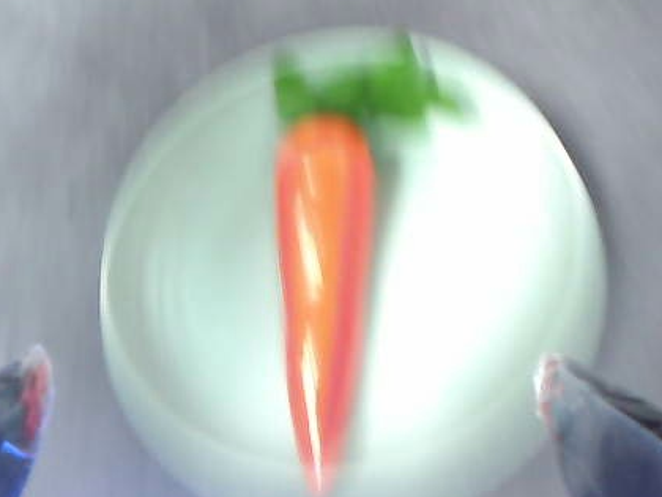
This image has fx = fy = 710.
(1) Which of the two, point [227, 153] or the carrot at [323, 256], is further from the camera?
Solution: Point [227, 153] is the farther one.
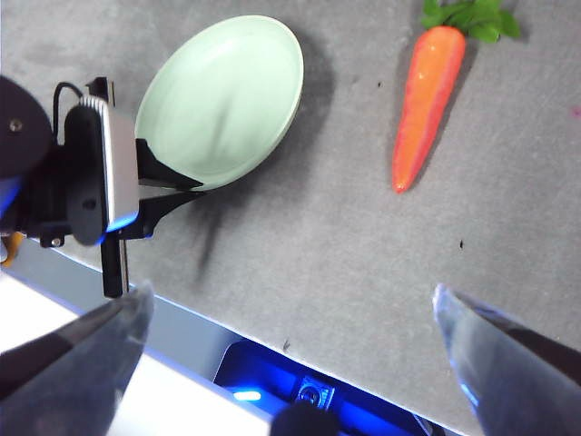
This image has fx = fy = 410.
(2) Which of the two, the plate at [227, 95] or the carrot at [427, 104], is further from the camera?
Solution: The plate is the farther one.
